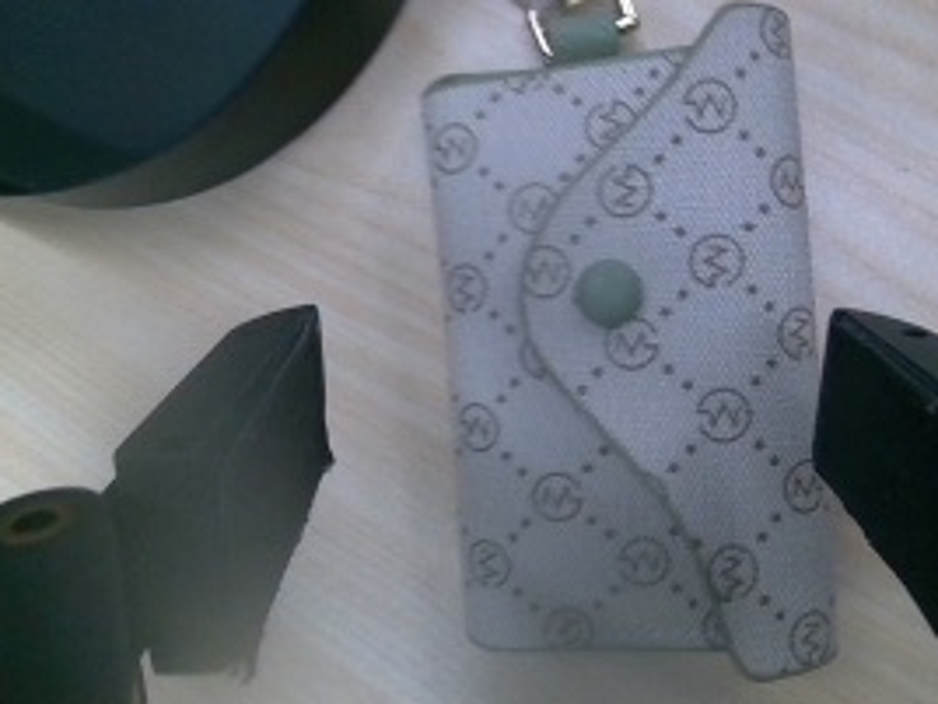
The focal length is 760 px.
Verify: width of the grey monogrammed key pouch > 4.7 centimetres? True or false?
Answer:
true
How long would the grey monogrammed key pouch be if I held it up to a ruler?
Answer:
9.9 centimetres
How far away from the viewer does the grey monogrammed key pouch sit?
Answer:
11.9 centimetres
